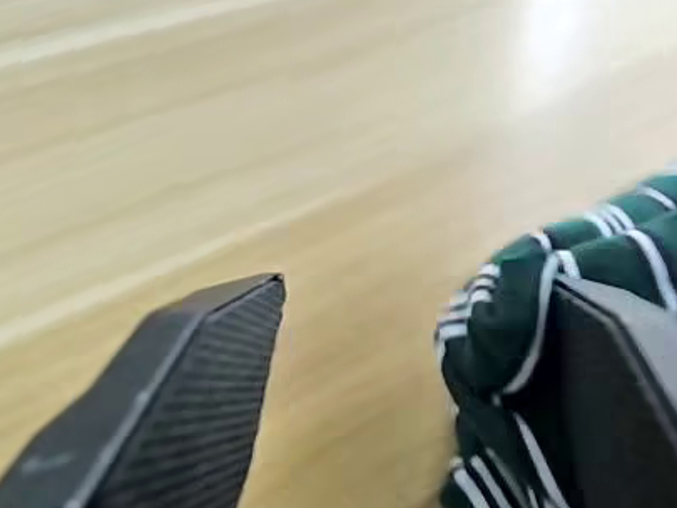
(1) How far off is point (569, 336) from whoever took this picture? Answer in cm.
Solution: ~7.9 cm
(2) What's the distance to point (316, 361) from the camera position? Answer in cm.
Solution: ~12.0 cm
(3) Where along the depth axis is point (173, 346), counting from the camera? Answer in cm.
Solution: ~6.9 cm
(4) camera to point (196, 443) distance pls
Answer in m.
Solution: ~0.071 m
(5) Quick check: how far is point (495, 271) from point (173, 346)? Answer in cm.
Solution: ~5.2 cm
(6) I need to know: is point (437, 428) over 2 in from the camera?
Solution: yep
